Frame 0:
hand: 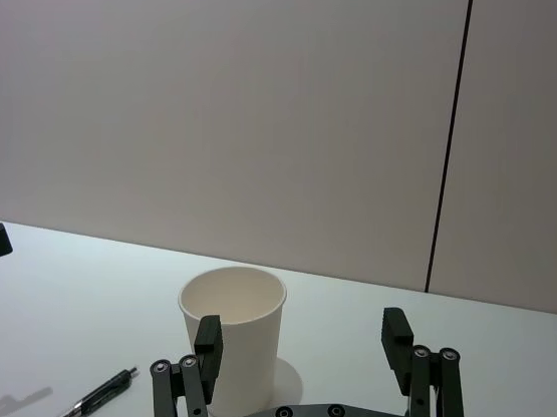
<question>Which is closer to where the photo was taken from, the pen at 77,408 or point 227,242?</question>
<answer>The pen at 77,408.</answer>
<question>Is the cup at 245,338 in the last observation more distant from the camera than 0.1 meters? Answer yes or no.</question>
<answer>Yes.</answer>
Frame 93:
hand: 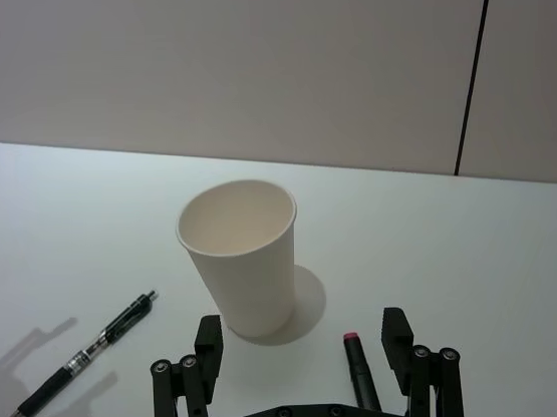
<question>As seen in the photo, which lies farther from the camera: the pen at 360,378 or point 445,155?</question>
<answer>Point 445,155.</answer>
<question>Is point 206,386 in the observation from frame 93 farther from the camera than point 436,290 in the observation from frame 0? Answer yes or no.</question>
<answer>No.</answer>
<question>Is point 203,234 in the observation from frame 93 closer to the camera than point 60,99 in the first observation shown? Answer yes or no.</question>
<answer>Yes.</answer>
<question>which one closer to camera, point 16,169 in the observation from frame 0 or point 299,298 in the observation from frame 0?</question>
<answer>Point 299,298 in the observation from frame 0.</answer>
